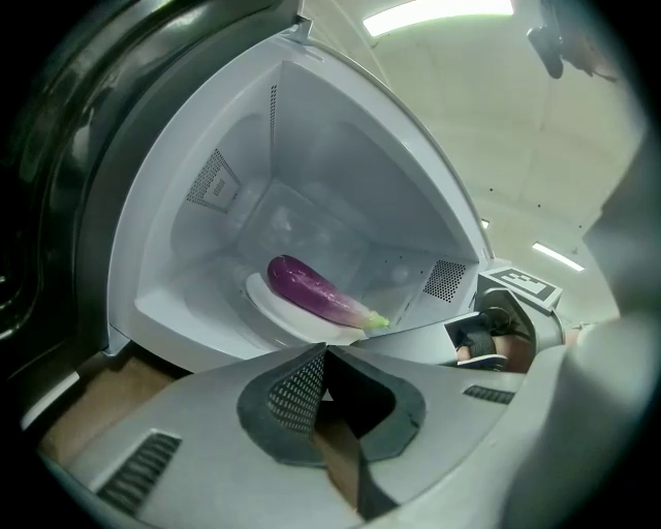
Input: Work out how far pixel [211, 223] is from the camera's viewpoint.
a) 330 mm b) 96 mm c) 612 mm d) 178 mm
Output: d)
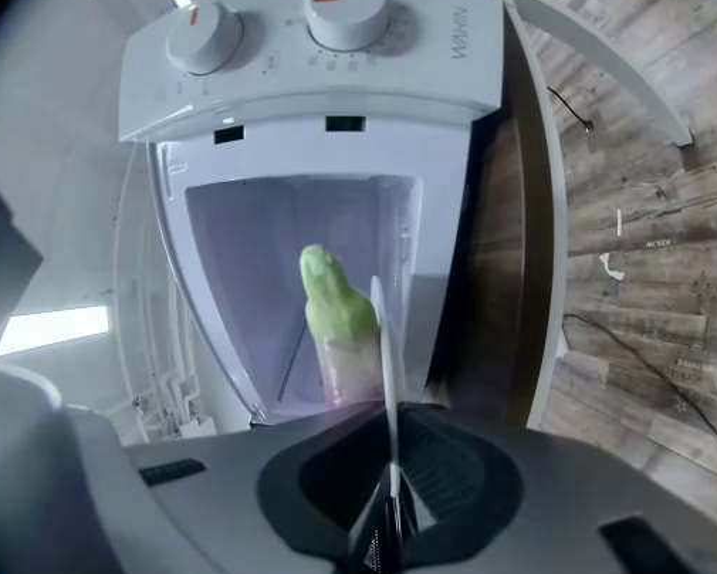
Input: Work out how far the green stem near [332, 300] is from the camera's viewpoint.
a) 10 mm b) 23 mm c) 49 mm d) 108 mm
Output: d)
